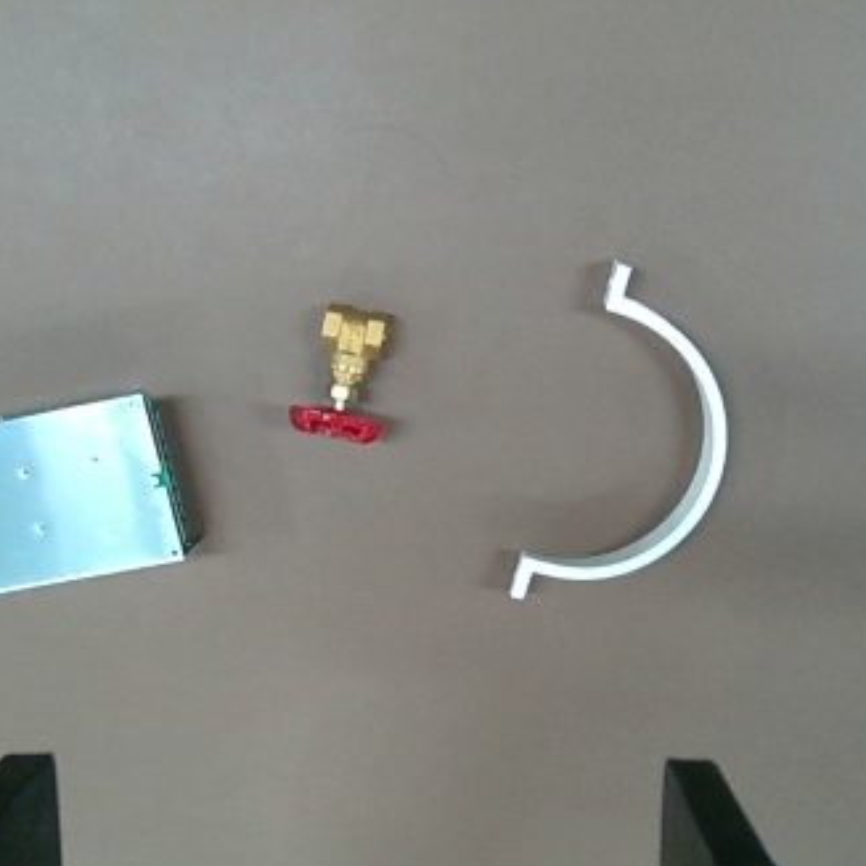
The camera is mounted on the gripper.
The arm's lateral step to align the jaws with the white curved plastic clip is 0.142 meters right.
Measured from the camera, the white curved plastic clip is 0.576 meters away.
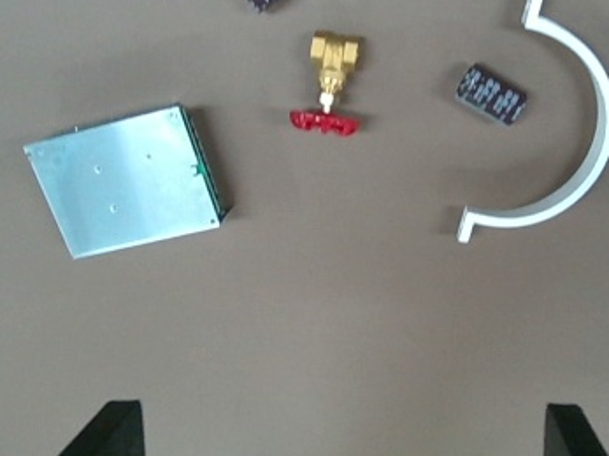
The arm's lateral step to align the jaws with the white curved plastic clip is 0.159 meters right.
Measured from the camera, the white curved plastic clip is 0.521 meters away.
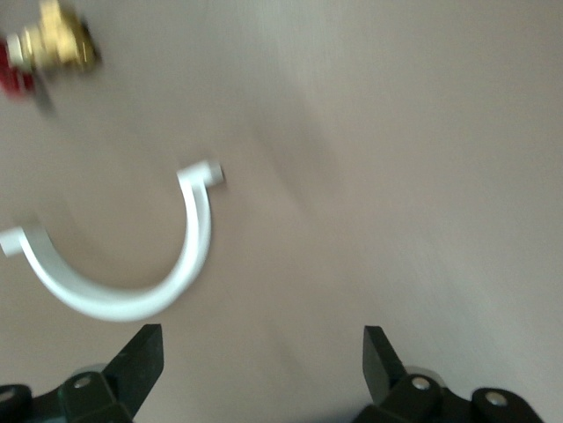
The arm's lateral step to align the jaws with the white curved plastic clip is 0.144 meters left.
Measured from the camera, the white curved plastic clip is 0.284 meters away.
